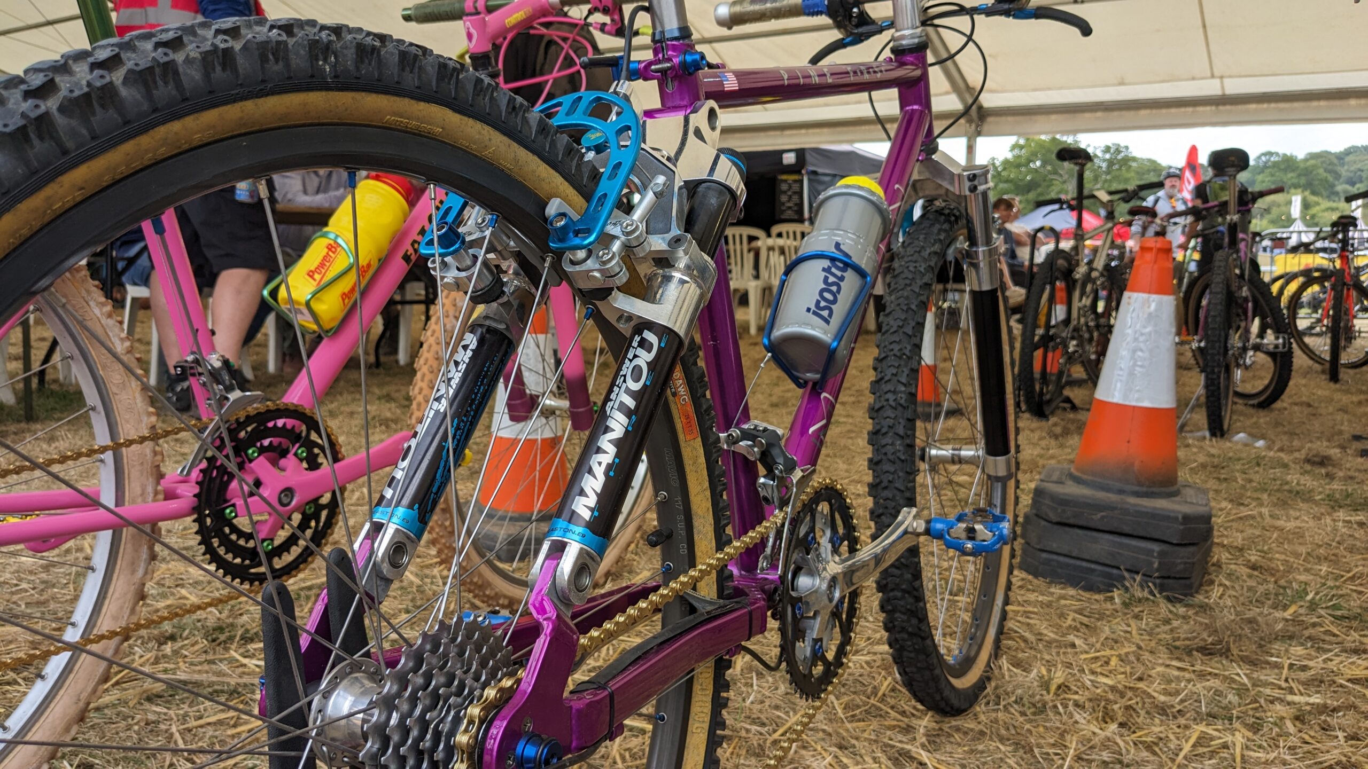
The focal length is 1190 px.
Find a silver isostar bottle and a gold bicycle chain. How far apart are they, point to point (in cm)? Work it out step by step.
Silver isostar bottle: pixel (828, 281), depth: about 126.0 cm
Gold bicycle chain: pixel (640, 614), depth: about 98.1 cm
Gap across the image: about 35.3 cm
Depth gap = 126.0 - 98.1 = 27.9 cm
Total distance = sqrt(gap across the image^2 + depth gap^2) = sqrt(35.3^2 + 27.9^2) = 45.0 cm
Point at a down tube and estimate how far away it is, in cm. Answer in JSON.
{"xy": [831, 390], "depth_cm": 130.9}
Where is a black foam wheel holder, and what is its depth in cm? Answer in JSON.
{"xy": [284, 680], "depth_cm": 79.9}
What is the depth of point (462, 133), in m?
0.822
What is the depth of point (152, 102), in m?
0.665
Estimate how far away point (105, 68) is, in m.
0.661
